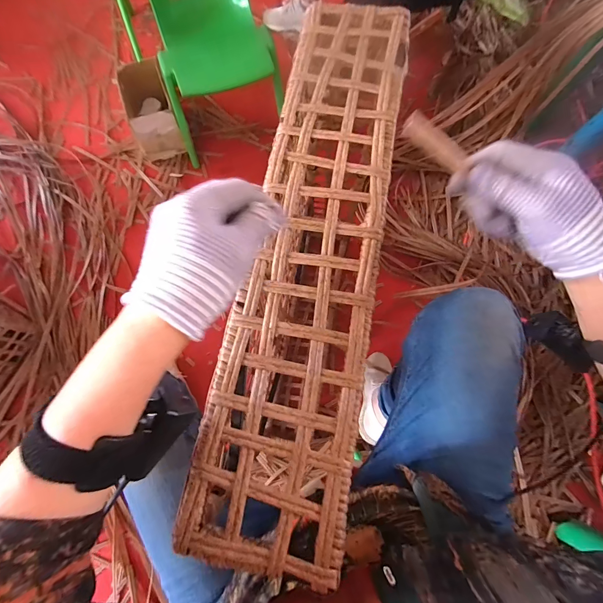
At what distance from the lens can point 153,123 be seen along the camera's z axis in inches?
38.09

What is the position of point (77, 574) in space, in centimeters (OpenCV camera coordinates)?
(-13.9, 16.9, 19.2)

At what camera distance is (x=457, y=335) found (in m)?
0.449

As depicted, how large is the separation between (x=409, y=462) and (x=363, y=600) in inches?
9.97

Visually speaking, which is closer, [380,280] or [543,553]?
[543,553]

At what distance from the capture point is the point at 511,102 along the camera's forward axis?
96.7cm

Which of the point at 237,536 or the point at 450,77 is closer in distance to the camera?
the point at 237,536

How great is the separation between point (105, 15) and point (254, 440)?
6.086 feet

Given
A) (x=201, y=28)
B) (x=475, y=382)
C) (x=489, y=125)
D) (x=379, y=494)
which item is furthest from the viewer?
(x=489, y=125)

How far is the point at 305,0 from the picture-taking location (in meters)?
1.191

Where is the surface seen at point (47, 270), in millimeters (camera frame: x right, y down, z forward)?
(-824, -101, 980)

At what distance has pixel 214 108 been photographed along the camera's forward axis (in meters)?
1.191

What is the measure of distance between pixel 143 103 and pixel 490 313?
124.8 cm

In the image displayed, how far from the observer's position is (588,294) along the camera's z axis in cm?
28.7

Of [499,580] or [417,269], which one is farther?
[417,269]

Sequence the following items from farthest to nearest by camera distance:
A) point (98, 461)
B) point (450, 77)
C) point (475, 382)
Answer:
point (450, 77) → point (475, 382) → point (98, 461)

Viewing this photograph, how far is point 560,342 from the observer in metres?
0.340

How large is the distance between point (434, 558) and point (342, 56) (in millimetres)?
527

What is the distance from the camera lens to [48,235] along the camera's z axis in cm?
101.5

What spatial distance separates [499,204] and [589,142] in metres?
0.904

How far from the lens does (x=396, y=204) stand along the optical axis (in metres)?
1.075

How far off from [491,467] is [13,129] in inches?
69.21

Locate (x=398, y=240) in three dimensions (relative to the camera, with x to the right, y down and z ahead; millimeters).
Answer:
(307, -198, 1043)
